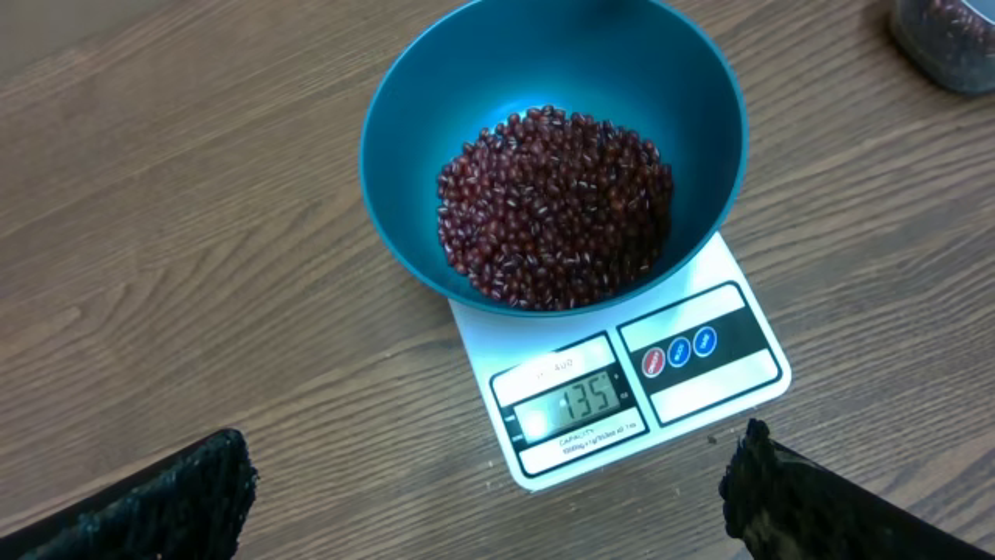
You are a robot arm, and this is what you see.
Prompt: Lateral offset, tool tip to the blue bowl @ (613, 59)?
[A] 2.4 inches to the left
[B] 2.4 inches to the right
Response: B

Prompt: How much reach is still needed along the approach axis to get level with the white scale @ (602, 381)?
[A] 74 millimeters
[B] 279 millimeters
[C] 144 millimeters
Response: C

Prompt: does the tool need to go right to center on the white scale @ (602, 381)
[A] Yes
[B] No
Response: A

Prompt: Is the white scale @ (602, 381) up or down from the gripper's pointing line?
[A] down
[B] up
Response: A

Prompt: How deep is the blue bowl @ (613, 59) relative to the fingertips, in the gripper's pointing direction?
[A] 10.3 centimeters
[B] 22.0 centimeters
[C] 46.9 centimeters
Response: B

